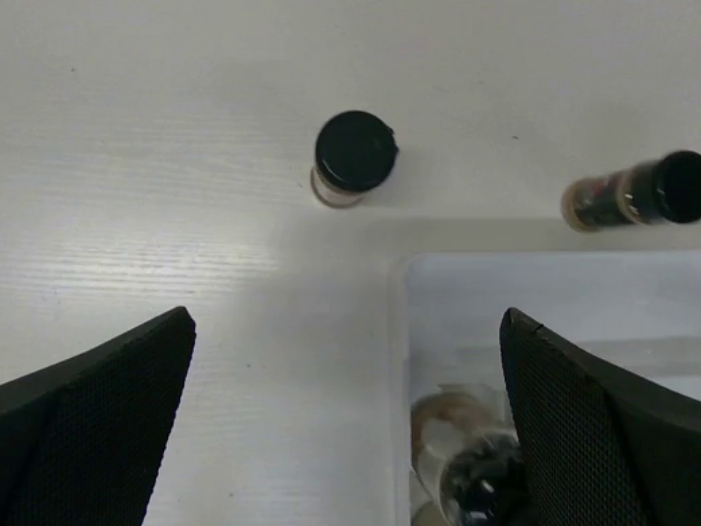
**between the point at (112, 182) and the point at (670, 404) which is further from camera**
It's the point at (112, 182).

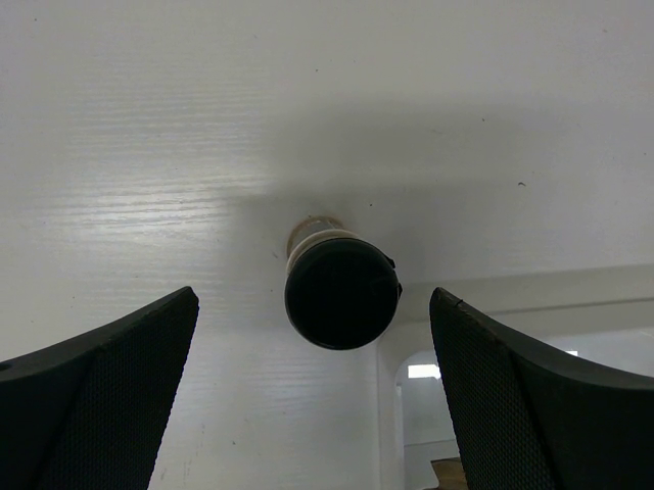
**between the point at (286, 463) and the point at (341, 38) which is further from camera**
It's the point at (286, 463).

